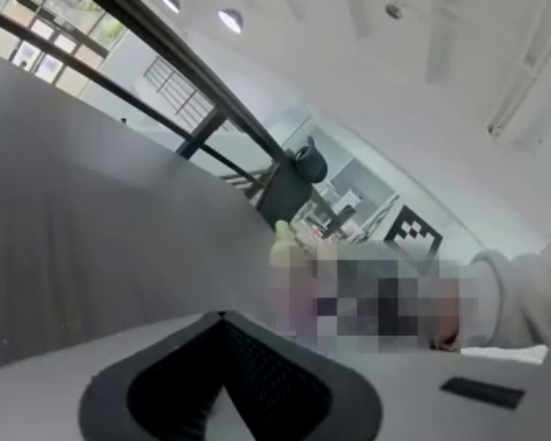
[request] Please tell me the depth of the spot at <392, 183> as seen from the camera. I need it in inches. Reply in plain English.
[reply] From where the picture was taken, the spot at <392, 183> is about 191.0 in away.
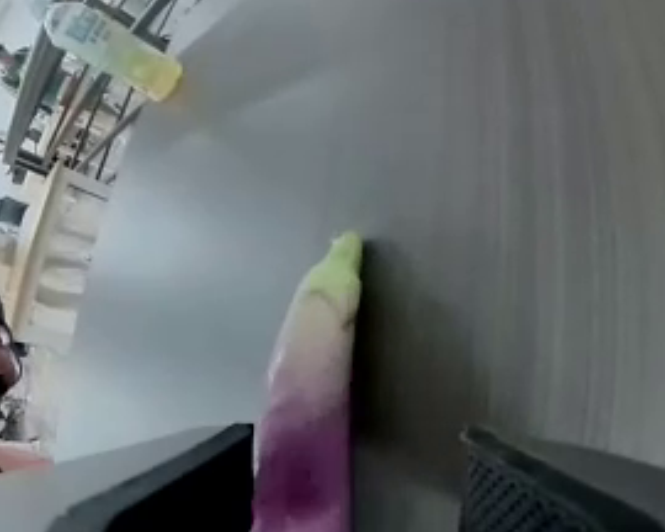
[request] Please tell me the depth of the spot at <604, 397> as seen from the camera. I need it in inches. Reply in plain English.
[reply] From where the picture was taken, the spot at <604, 397> is about 4.1 in away.
